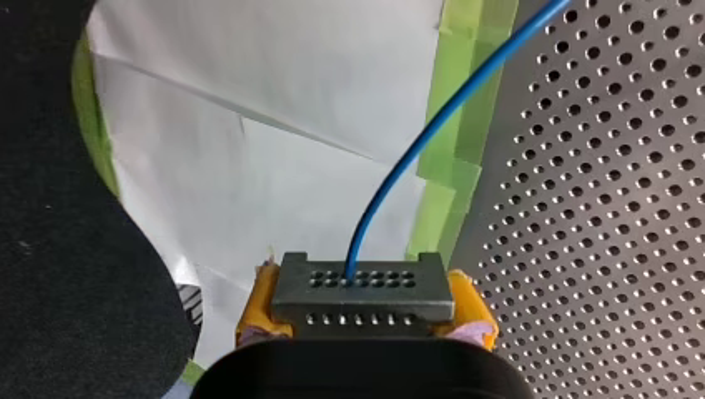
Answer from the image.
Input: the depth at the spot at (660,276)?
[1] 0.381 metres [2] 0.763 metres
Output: [1]
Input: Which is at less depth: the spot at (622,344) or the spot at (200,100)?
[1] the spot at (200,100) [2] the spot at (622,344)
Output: [2]
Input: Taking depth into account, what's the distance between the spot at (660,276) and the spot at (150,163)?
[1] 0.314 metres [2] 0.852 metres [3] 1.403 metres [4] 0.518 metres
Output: [4]
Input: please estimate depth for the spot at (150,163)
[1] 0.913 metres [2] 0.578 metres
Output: [2]
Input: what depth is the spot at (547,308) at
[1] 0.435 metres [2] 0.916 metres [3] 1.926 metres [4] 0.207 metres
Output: [1]
